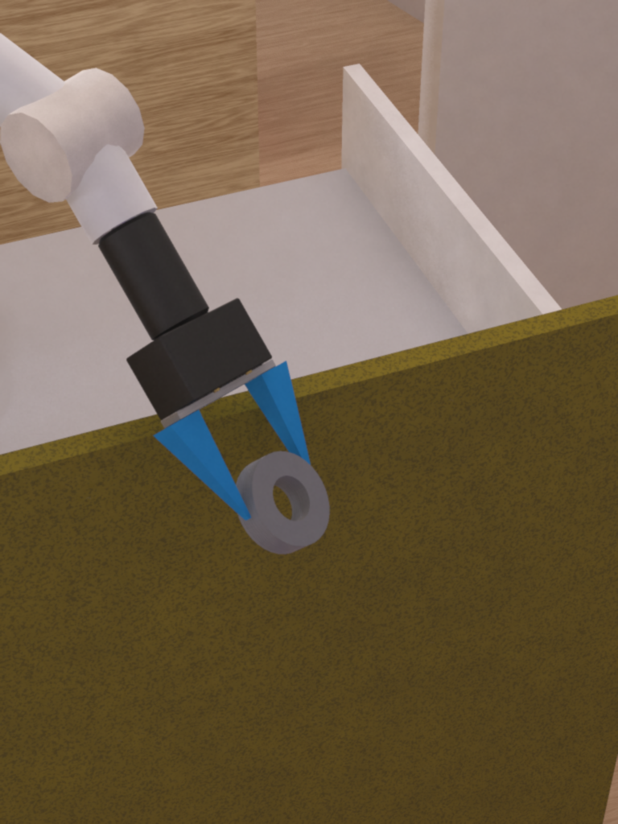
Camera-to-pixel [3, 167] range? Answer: 2.1 m.
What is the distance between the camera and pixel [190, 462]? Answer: 1.0 m.
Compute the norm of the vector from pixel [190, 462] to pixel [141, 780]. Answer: 0.4 m.
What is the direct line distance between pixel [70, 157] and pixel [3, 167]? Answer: 1.1 m.
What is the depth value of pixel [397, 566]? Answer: 1.3 m.
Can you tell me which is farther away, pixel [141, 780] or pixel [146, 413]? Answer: Pixel [146, 413].
